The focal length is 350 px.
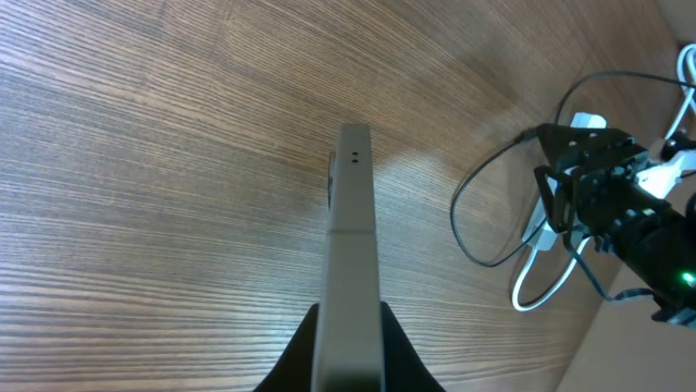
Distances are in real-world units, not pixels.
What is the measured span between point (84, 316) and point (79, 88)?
0.538 feet

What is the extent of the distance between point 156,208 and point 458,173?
313 millimetres

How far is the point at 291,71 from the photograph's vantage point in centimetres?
27.9

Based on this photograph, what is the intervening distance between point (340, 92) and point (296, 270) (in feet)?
0.562

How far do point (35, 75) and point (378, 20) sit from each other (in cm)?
24.6

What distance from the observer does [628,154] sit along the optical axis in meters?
0.307

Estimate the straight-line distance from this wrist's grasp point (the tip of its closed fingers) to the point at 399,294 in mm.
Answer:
348

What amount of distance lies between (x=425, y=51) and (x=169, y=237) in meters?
0.281

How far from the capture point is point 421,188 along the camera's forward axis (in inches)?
15.34

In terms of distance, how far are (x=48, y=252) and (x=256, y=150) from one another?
0.512 feet

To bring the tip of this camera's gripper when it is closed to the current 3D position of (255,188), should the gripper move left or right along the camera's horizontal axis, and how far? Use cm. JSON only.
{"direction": "left", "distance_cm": 7.7}

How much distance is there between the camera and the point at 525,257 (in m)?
0.549

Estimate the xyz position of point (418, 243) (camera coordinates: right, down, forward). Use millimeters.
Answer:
(81, 54, 414)

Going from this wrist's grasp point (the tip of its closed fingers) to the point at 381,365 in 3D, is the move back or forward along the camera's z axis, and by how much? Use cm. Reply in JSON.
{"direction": "back", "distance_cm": 3.4}

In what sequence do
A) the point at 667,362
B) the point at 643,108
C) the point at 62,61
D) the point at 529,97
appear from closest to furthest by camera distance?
1. the point at 62,61
2. the point at 529,97
3. the point at 643,108
4. the point at 667,362

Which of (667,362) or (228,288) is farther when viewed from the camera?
(667,362)

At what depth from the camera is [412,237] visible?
0.407m

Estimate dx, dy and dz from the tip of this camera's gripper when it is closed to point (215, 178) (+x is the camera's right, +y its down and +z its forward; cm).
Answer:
(-10.3, -4.8, 18.1)

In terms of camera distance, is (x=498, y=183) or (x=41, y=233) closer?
(x=41, y=233)

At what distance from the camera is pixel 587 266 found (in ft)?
2.209

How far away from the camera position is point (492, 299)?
0.538 meters

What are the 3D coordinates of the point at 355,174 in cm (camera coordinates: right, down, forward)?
(0.2, -0.6, 10.2)

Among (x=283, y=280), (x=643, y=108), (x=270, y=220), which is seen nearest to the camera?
(x=270, y=220)

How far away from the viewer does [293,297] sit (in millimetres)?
349

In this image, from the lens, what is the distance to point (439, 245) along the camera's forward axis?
1.430 ft

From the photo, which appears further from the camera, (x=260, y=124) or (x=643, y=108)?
(x=643, y=108)

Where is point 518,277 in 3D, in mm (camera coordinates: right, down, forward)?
(267, 127, 554)
